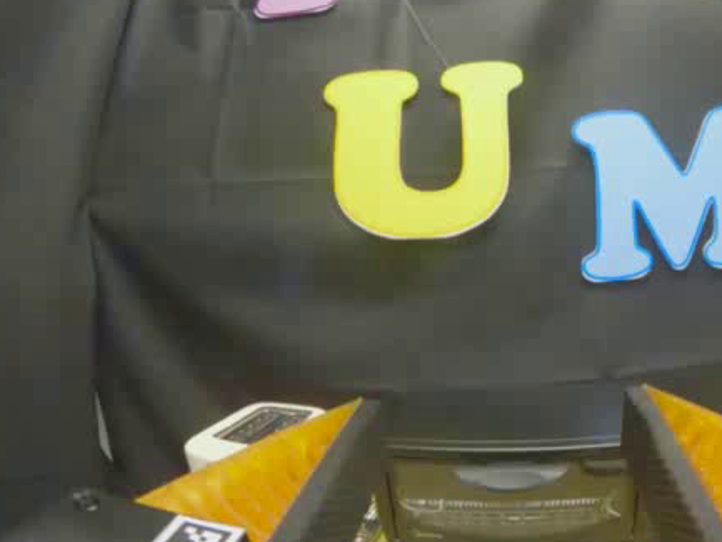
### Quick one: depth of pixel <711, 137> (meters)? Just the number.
0.739

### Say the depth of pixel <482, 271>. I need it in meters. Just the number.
0.848

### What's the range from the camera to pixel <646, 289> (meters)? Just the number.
0.778

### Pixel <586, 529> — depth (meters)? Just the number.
0.511

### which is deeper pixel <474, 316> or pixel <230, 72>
pixel <230, 72>

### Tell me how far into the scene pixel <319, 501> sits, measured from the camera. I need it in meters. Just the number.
0.111

